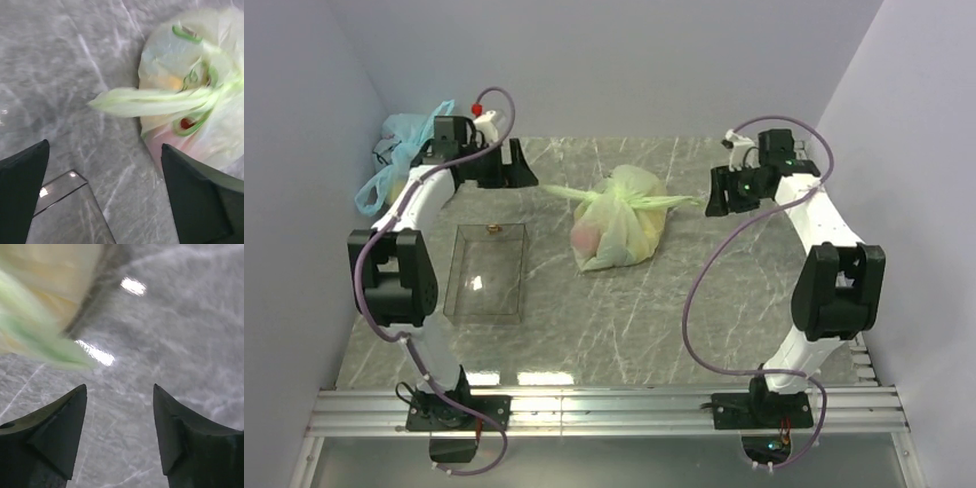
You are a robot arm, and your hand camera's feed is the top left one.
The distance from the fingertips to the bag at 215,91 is 18 cm.
